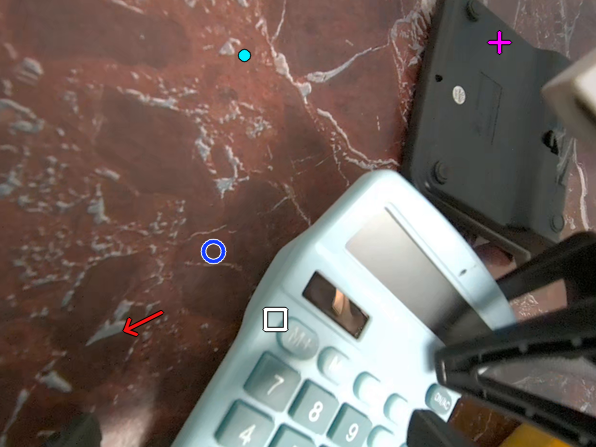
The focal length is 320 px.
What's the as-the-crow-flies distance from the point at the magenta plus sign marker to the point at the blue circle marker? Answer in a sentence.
The real-world distance between the point at the magenta plus sign marker and the point at the blue circle marker is approximately 20.5 centimeters.
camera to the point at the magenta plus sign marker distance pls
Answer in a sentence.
The point at the magenta plus sign marker has a depth from the camera of 21.3 centimeters.
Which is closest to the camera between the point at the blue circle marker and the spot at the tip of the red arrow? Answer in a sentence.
In the comparison between the point at the blue circle marker and the spot at the tip of the red arrow, the closer to the camera is the spot at the tip of the red arrow.
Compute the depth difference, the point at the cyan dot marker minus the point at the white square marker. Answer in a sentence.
With the point at the white square marker set to zero depth, the point at the cyan dot marker sits at 2.3 centimeters.
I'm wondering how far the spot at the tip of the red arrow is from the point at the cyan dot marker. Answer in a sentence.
From the point at the cyan dot marker to the spot at the tip of the red arrow it is 10.6 centimeters.
